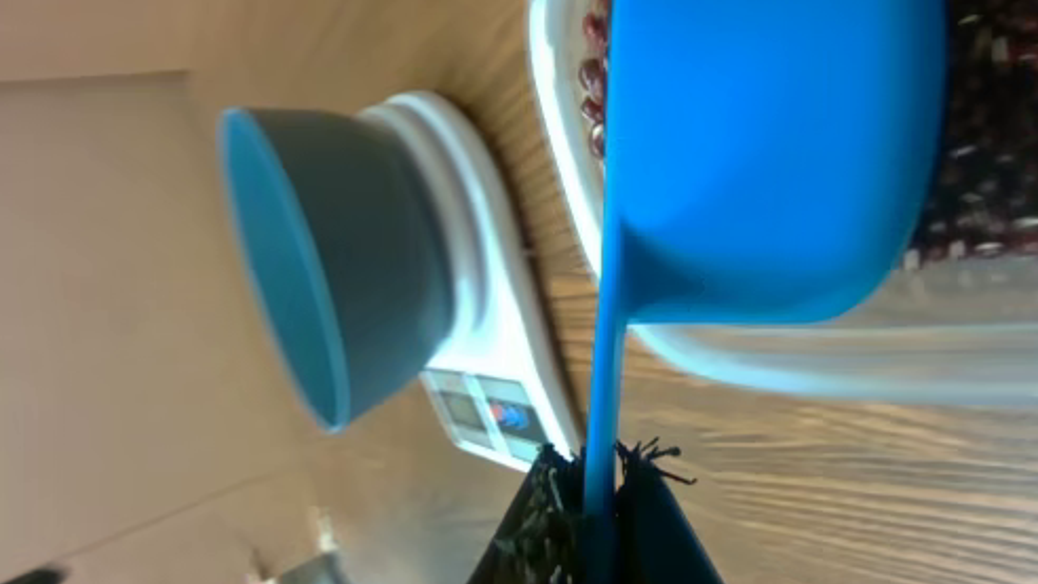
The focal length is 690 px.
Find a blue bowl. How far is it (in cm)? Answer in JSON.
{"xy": [332, 209], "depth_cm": 28.2}
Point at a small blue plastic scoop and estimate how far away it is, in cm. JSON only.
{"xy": [777, 85], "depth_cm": 9.8}
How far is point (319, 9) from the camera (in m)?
0.502
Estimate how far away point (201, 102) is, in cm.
96.0
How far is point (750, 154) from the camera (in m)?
0.097
